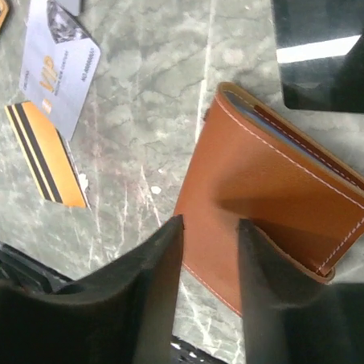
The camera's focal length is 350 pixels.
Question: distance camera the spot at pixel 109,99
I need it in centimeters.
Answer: The camera is 20.5 cm from the spot at pixel 109,99.

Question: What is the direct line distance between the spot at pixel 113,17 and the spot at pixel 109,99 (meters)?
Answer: About 0.045 m.

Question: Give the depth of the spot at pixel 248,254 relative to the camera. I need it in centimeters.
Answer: That's 10.1 cm.

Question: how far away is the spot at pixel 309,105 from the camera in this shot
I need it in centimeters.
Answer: Looks like 12.4 cm.

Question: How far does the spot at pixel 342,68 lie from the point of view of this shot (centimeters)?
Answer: The spot at pixel 342,68 sits about 11.0 cm away.

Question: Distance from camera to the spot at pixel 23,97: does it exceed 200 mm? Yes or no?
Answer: Yes

